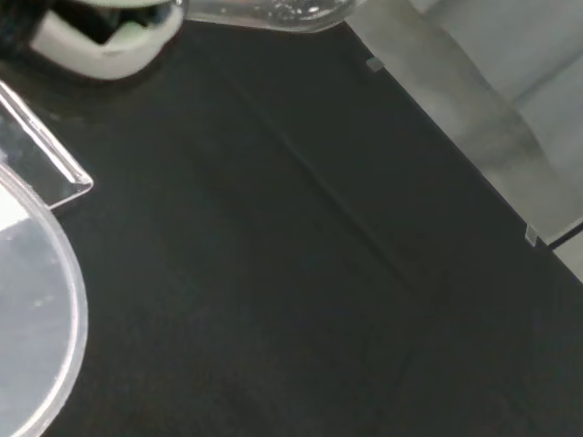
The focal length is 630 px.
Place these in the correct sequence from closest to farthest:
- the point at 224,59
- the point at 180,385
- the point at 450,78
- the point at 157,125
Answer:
the point at 180,385 < the point at 157,125 < the point at 224,59 < the point at 450,78

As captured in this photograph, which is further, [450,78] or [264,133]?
[450,78]

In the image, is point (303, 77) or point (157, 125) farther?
point (303, 77)

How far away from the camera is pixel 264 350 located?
399 mm

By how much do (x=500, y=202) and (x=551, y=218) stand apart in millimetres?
396

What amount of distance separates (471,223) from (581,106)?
42.3cm

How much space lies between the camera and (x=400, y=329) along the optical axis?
0.50 m

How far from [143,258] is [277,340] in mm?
102

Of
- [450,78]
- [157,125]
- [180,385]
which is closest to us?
[180,385]

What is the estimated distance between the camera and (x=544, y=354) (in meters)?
0.62

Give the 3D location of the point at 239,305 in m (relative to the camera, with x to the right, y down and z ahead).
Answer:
(-0.033, 0.056, 0.407)

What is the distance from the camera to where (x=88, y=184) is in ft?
1.26

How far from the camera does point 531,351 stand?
0.61 metres

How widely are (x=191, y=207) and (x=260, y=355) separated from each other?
112 millimetres

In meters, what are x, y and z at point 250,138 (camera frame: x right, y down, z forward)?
(-0.034, -0.066, 0.525)

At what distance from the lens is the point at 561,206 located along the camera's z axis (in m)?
1.10

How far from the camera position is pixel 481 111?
3.485 ft

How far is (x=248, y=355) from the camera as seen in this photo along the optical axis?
1.271ft

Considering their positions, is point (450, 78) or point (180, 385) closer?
point (180, 385)

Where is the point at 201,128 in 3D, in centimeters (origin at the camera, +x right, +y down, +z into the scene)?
(-7.0, -7.0, 49.0)

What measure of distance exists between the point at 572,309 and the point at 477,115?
43.9 cm

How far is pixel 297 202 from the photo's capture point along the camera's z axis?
1.687ft

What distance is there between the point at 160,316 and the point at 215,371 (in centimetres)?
4.5
